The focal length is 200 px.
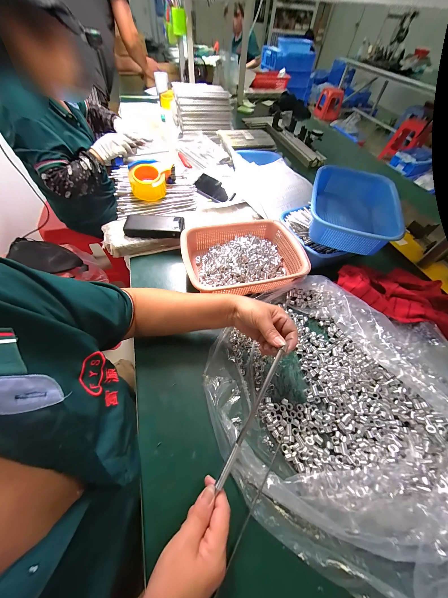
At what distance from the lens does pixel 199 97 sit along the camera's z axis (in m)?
0.876

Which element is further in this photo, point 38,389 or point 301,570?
point 301,570

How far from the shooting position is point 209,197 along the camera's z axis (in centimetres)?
71.2

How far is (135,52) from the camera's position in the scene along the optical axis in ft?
3.969

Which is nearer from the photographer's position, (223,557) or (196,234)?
(223,557)

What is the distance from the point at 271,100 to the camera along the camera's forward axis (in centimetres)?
144.3

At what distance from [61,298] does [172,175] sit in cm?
56.9

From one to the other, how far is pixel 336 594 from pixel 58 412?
1.299 feet

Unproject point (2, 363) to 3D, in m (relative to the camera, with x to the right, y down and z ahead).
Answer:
(-0.152, 0.044, 0.139)

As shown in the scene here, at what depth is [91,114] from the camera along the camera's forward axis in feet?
2.746

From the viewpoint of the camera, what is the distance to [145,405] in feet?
1.188

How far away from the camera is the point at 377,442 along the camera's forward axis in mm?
341

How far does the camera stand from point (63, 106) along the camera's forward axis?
25.26 inches

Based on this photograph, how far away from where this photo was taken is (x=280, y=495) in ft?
0.971

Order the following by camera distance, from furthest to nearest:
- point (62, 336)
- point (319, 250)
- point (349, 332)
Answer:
1. point (319, 250)
2. point (349, 332)
3. point (62, 336)

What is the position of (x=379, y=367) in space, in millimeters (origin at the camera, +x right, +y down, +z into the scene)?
(310, 138, 405)

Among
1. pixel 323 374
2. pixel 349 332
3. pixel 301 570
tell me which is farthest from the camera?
pixel 349 332

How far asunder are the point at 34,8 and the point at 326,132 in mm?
1271

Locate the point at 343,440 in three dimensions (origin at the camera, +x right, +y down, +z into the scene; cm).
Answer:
(20.2, 23.8, 34.2)

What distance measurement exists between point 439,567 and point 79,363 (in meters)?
0.473

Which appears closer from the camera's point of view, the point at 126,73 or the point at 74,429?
the point at 74,429

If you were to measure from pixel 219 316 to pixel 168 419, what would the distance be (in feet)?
0.655

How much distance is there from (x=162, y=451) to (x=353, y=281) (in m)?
0.508
